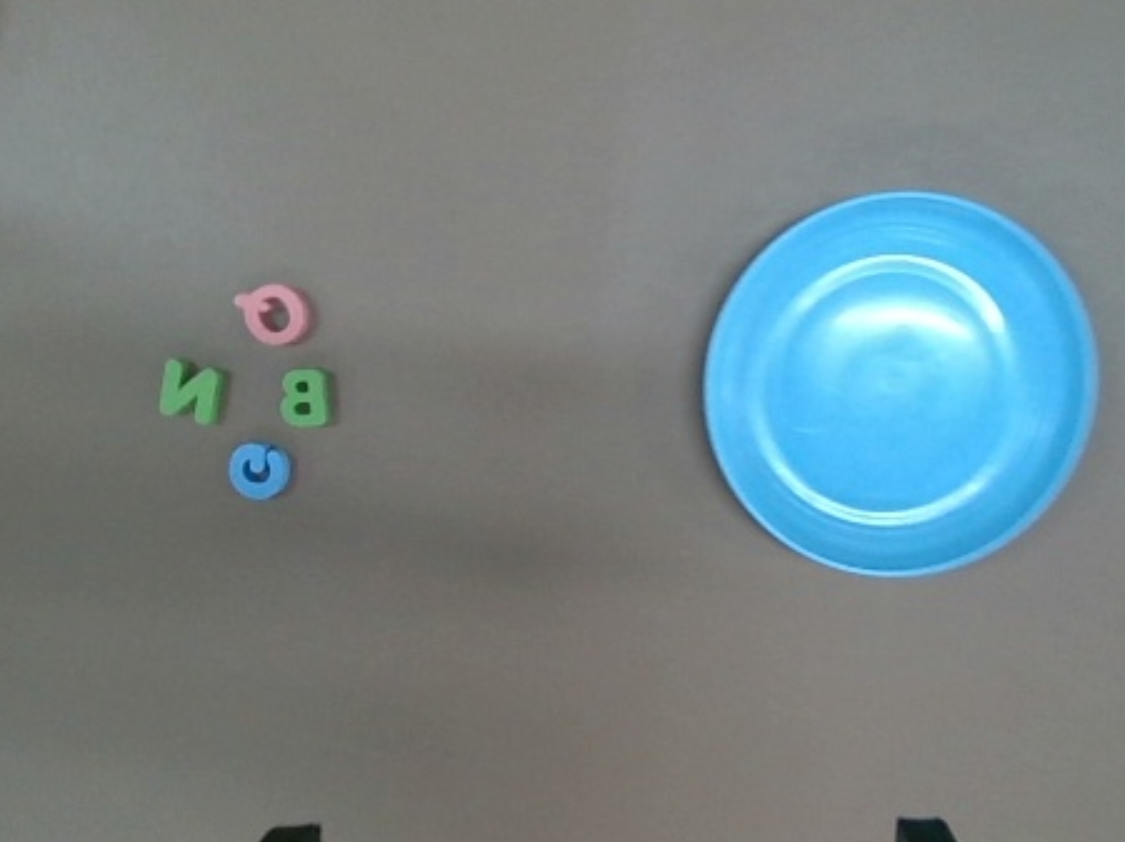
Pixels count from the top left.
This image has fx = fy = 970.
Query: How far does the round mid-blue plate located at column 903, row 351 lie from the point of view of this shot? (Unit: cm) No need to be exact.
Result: about 51 centimetres
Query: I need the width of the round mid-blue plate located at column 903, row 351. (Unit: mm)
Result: about 199 millimetres
